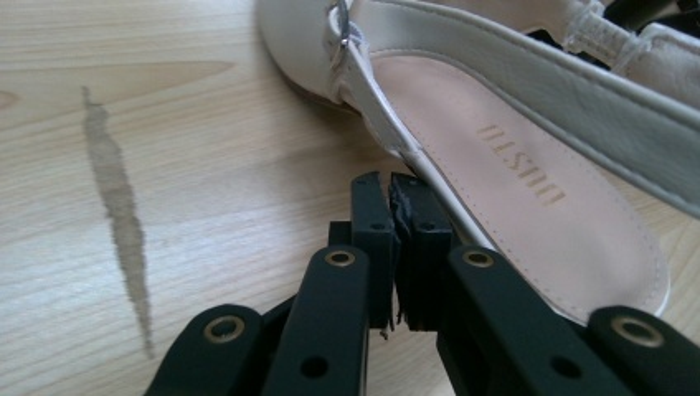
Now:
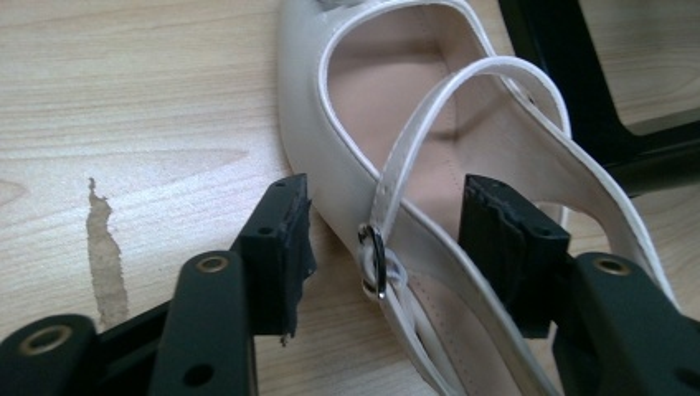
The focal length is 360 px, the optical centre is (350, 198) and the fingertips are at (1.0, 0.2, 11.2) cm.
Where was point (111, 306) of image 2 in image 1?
[117, 200]
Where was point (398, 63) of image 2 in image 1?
out of view
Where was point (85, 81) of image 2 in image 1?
[68, 6]
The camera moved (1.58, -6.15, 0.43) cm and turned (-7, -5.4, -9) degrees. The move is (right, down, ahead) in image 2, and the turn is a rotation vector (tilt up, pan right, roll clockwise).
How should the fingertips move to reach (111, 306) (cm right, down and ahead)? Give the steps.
Same point in image 1: (117, 200)
Lens distortion: small
With the camera's turn undone = (117, 200) rotated by (7, 5.4, 9) degrees = (166, 125)
Parallax in y = 125 − 306 = -181 px
Pixels from centre = 125 − 198 = -73 px
Depth = (focal length × move down − pixels from centre × move ahead) ÷ parallax = (360 × (-6.15) − (-73) × 0.43) ÷ (-181) = (-2214 − (-31.39)) ÷ (-181) = -2182.61 ÷ (-181) = 12.1 cm
Right of the camera = (x − centre x) × depth ÷ focal length = (111 − 350) × 12.1 ÷ 360 = -8.0 cm
Down from the camera = (y − centre y) × depth ÷ focal length = (306 − 198) × 12.1 ÷ 360 = 3.6 cm
From the fingertips = (right, down, depth) − fingertips = (-8.0, 3.6, 12.1) − (1.0, 0.2, 11.2) = (-9.0, 3.4, 0.9) cm
Would the fingertips close on that exact spot? no
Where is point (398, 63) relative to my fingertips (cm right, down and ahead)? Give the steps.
Same point in image 1: out of view, so can't triangulate
Depth ≈ 16.2 cm
Right of the camera = (x − centre x) × depth ÷ focal length = (398 − 350) × 16.2 ÷ 360 = 2.2 cm
Down from the camera = (y − centre y) × depth ÷ focal length = (63 − 198) × 16.2 ÷ 360 = -6.1 cm
From the fingertips = (right, down, depth) − fingertips = (2.2, -6.1, 16.2) − (1.0, 0.2, 11.2) = (1.2, -6.3, 5.0) cm
Would the fingertips close on that exact spot? no
